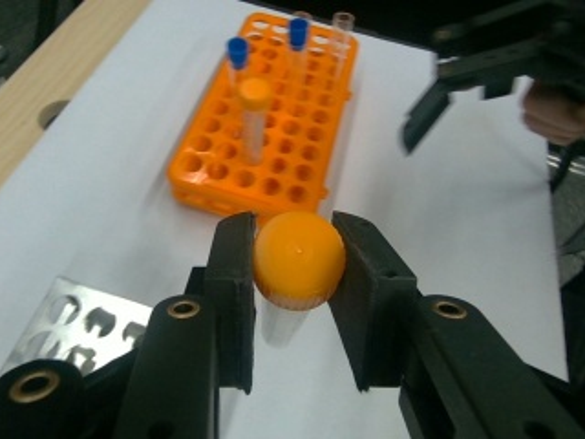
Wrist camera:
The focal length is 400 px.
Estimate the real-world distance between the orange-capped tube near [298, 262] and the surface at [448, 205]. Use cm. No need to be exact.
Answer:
35 centimeters
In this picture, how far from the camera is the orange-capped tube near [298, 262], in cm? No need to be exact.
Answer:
Around 8 centimeters.
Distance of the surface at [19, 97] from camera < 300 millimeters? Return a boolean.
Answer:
false
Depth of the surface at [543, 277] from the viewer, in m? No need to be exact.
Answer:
Somewhere near 0.38 meters.
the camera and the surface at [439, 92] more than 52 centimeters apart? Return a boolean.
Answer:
false
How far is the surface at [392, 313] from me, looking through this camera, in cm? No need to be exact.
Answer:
It's about 8 centimeters away.
